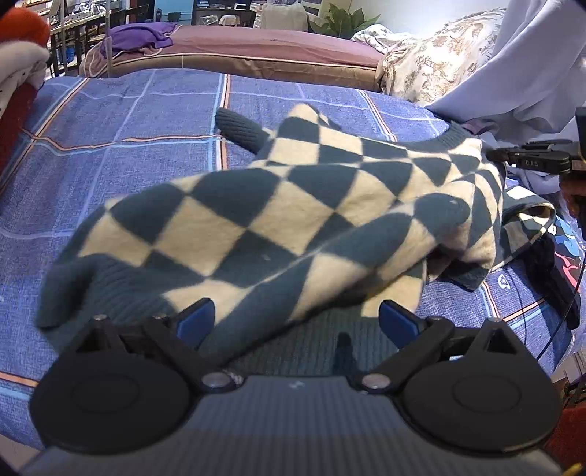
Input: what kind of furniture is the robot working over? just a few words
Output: a bed
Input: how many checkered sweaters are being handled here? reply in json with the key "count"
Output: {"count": 1}
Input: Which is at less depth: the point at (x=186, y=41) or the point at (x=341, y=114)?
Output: The point at (x=341, y=114).
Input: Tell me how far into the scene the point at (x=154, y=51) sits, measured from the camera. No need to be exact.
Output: 27 in.
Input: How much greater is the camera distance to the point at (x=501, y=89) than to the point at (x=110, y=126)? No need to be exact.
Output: 3 in.
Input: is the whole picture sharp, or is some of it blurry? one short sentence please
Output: the near left part of the checkered fabric is blurry, while most of the rest is fairly sharp.
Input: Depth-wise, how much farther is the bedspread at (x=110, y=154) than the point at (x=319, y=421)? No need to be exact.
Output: 10 in.
